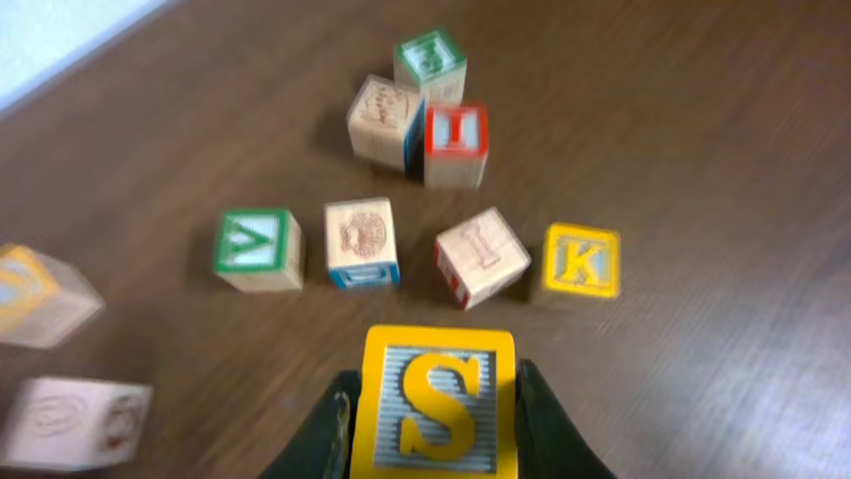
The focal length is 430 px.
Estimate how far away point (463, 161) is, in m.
0.214
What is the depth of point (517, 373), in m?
0.089
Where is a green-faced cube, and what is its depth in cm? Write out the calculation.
Position in the image: (261, 244)
Endpoints: (259, 209), (259, 290)
Size in the image = 290 − 209 = 81 px
Actual size ≈ 3.9 cm
Distance from the camera = focal length × actual size ÷ size in the image = 430 × 3.9 ÷ 81 = 20.7 cm
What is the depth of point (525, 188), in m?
0.236
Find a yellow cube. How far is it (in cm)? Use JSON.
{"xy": [435, 410], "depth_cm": 8.2}
